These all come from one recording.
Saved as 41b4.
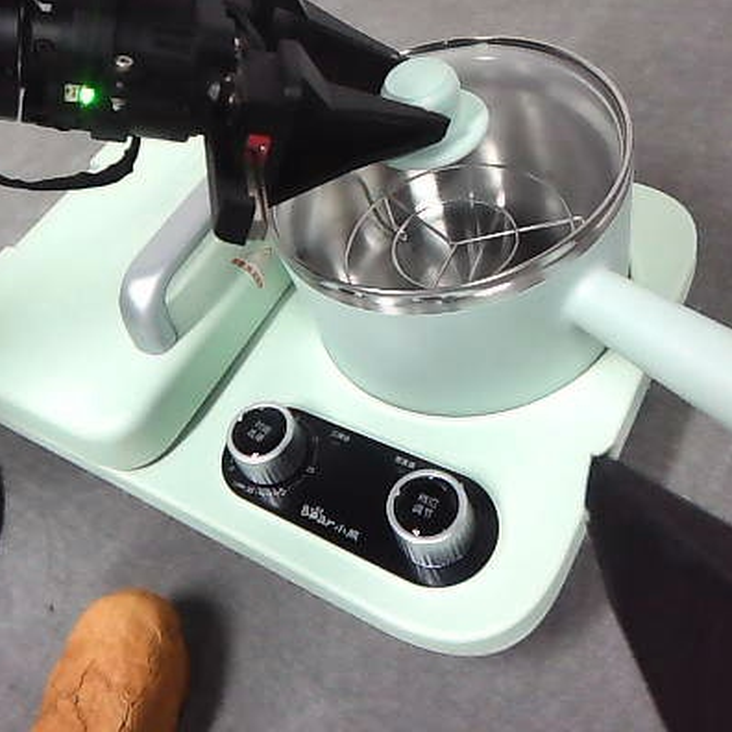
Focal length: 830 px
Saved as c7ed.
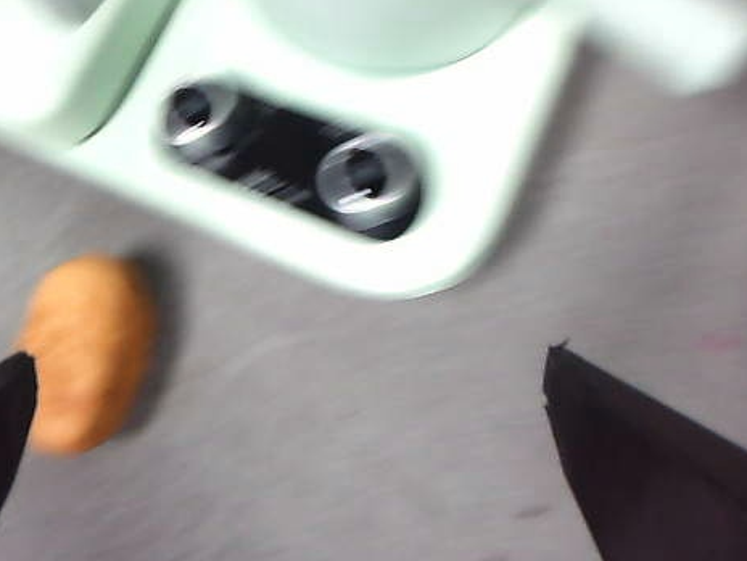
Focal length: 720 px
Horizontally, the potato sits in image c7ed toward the left.
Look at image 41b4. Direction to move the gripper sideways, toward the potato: left.
